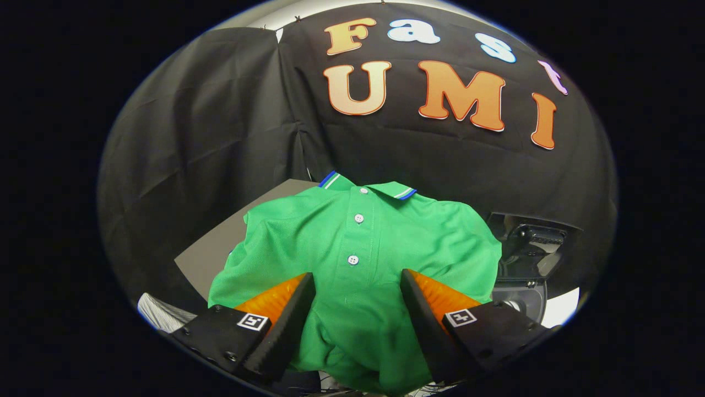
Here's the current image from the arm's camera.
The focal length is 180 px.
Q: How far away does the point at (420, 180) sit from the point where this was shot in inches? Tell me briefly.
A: 30.6 inches from the camera.
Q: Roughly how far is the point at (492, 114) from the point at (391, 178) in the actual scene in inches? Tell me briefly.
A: It's about 23.9 inches.
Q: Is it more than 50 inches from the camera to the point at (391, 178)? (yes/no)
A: no
